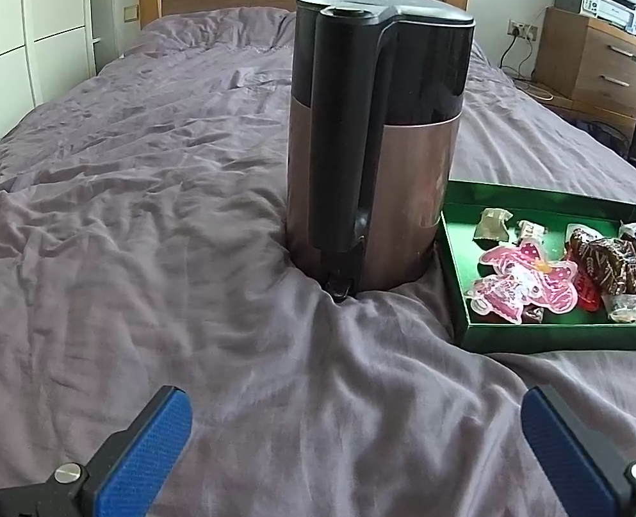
sensor-to-surface at x=300, y=41 distance: 24.8 centimetres
measured depth of the surface at x=633, y=70: 125.9 centimetres
lens-to-surface at x=247, y=16 distance: 131.3 centimetres
